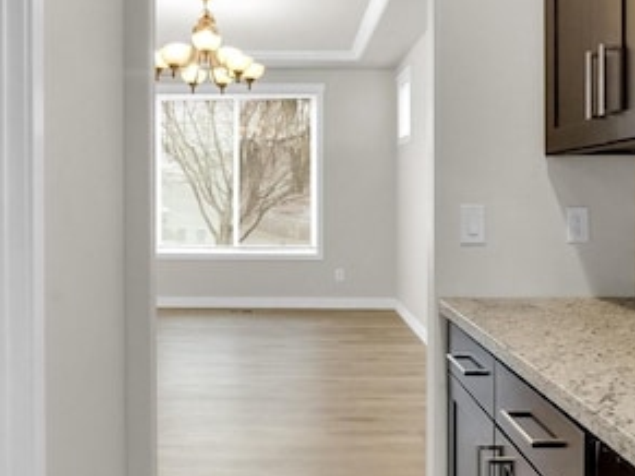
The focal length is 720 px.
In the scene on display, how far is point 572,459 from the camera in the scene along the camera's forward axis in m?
1.34

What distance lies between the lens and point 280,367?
5071 millimetres

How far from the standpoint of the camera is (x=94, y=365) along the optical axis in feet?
6.42

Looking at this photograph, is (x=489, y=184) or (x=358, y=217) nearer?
(x=489, y=184)

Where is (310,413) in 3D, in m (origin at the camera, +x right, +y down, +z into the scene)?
(-0.04, 0.96, 4.05)

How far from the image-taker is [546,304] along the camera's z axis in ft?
7.22

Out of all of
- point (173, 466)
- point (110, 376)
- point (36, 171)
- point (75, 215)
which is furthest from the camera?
point (173, 466)

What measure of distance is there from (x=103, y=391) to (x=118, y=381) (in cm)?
18

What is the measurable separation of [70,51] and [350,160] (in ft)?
19.6

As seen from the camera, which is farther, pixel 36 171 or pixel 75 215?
pixel 75 215

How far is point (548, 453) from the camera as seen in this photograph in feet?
4.75

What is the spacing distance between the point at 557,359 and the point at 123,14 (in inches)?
63.2

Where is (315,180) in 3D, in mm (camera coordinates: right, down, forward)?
(-30, -626, 7625)

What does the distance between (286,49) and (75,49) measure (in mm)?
5510

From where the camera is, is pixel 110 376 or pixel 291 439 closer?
pixel 110 376

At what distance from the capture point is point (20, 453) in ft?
4.80

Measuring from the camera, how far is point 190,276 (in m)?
7.62

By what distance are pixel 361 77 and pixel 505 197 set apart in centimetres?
543

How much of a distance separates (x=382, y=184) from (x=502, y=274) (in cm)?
538

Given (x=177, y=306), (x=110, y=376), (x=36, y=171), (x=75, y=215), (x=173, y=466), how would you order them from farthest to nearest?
1. (x=177, y=306)
2. (x=173, y=466)
3. (x=110, y=376)
4. (x=75, y=215)
5. (x=36, y=171)

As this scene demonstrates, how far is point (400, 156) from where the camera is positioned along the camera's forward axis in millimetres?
7310

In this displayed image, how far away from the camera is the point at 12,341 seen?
4.70ft

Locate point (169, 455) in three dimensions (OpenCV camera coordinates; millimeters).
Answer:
(-692, 998, 3400)
